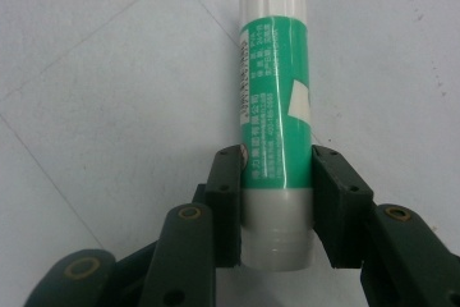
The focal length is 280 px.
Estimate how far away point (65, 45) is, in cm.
11.3
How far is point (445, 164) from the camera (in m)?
0.118
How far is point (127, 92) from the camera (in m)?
0.113
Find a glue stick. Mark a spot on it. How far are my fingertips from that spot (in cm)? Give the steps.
Where the fingertips would meet: at (273, 169), depth ≈ 11.2 cm
Glue stick: at (275, 101), depth ≈ 8.1 cm
Ahead = object depth - fingertip depth = 8.1 - 11.2 = -3.1 cm
Right of the fingertips ≈ -0.2 cm
Down from the fingertips ≈ -2.2 cm
Distance = √(ahead² + right² + down²) = √((-3.1)² + (-0.2)² + (-2.2)²) = 3.8 cm
